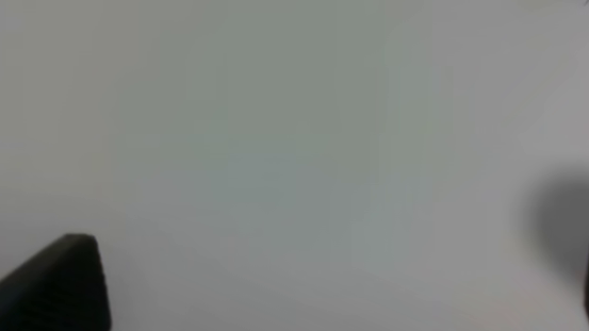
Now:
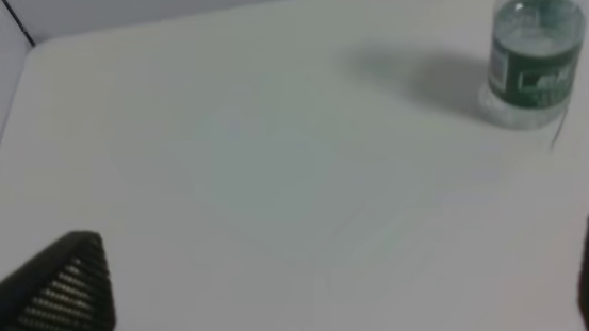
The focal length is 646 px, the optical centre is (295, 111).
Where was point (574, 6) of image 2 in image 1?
out of view
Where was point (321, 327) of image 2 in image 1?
[345, 88]
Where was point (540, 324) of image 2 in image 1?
[538, 126]
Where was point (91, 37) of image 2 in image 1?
out of view
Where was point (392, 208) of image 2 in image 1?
[430, 17]
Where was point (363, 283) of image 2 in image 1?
[390, 66]
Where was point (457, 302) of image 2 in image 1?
[469, 96]
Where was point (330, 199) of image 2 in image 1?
out of view
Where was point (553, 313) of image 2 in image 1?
[551, 121]
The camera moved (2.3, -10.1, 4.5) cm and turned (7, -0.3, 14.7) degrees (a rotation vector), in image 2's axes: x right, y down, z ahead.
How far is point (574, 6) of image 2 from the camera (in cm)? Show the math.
Match in image 1: out of view, so can't triangulate
Depth ≈ 39.3 cm
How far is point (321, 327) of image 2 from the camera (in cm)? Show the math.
Match in image 1: (345, 88)
Lens distortion: small
With the camera's turn undone = (345, 88) rotated by (-7, 0.3, -14.7) degrees = (351, 154)
Parallax in y = 154 − 327 = -173 px
Pixels from centre = 154 − 111 = 43 px
Depth = (focal length × move down − pixels from centre × move ahead) ÷ parallax = (646 × (-10.1) − 43 × 4.5) ÷ (-173) = (-6524.6 − 193.5) ÷ (-173) = -6718.1 ÷ (-173) = 38.8 cm
